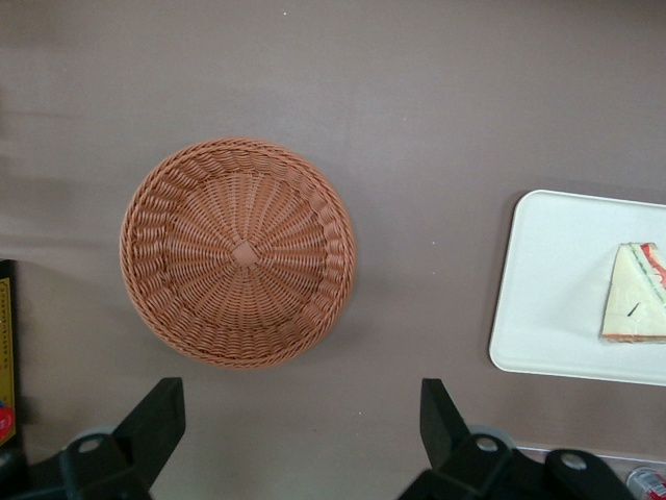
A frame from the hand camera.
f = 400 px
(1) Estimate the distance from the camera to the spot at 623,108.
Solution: About 54.4cm.
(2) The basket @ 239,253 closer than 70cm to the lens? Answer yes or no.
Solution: Yes.
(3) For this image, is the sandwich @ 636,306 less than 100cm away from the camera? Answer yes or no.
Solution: Yes.
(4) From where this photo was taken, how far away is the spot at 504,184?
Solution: Looks like 55.6cm.
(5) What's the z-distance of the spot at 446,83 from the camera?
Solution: The depth is 53.2cm.
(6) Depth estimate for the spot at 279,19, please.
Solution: Depth: 51.3cm.
